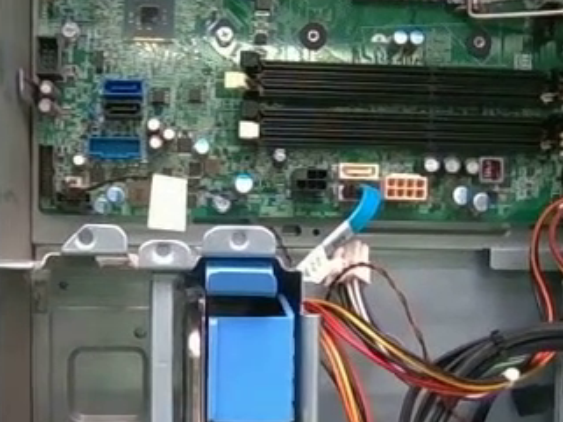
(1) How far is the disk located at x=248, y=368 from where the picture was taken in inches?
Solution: Close to 6.5 inches.
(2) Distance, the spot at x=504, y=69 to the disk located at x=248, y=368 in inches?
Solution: It's about 8.5 inches.
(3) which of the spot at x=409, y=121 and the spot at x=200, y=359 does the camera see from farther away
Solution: The spot at x=409, y=121 is the more distant one.
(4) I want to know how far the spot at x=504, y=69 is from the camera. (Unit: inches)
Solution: 12.8 inches or so.
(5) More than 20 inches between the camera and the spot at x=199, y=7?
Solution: Nope.
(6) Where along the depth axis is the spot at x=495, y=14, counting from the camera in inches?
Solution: Maybe 12.8 inches.
